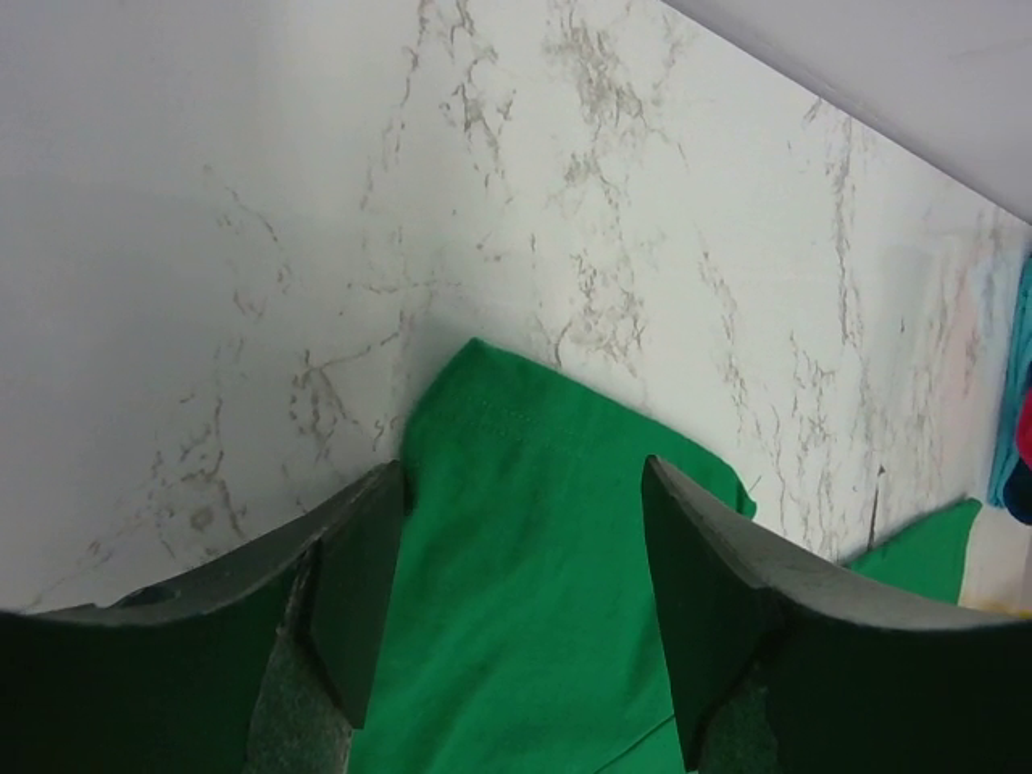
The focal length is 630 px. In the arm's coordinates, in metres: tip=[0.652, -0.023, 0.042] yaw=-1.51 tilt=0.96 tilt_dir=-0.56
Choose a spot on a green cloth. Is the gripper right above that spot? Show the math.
Green cloth: pixel (521, 660)
Spot straight below the gripper: (473, 454)
Gap right in the picture: about 0.017 m
Gap up in the picture: about -0.066 m
Picture right, in the arm's axes = (cos(yaw), sin(yaw)) = (cos(-1.51), sin(-1.51)) = (0.061, -0.998)
Picture up, in the arm's axes = (-sin(yaw), cos(yaw)) = (0.998, 0.061)
Move = gap right * picture right + gap up * picture up = 0.017 * (0.061, -0.998) + (-0.066) * (0.998, 0.061) = (-0.065, -0.021) m
New position = tip + move = (0.652, -0.023) + (-0.065, -0.021) = (0.587, -0.044) m
Distance to move = sqrt((-0.065)^2 + (-0.021)^2) = 0.068 m
Lined up (within 0.02 m)? 0.068 >= 0.02, so no
